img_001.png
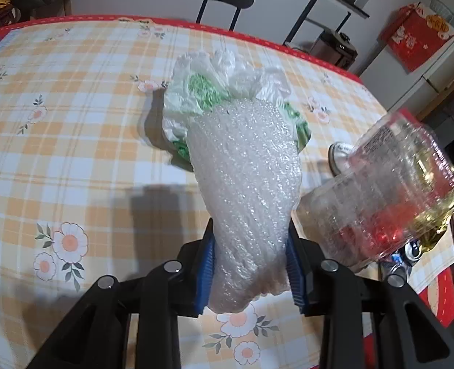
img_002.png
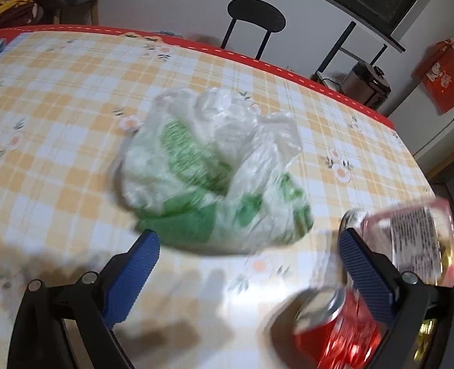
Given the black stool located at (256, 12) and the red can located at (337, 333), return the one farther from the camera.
The black stool lies farther out.
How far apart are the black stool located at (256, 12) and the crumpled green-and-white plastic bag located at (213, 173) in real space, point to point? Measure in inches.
About 33.4 inches, straight-line.
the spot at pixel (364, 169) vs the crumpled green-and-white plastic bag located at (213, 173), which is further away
That would be the spot at pixel (364, 169).
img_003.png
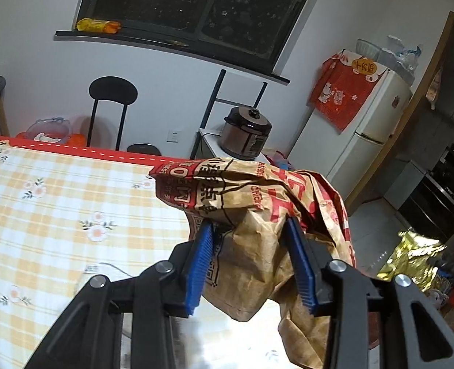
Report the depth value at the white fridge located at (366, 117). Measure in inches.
47.4 inches.
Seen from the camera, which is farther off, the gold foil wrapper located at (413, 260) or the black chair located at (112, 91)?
It's the black chair.
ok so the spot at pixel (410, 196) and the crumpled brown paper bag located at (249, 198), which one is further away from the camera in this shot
It's the spot at pixel (410, 196).
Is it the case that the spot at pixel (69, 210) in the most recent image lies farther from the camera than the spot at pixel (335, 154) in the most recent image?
no
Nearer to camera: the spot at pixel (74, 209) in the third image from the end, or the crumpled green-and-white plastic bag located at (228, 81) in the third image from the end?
The spot at pixel (74, 209) in the third image from the end, by the look of it.
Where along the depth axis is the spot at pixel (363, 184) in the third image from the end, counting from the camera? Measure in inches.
I'd say 8.2 inches.
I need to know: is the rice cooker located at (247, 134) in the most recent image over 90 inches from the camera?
no
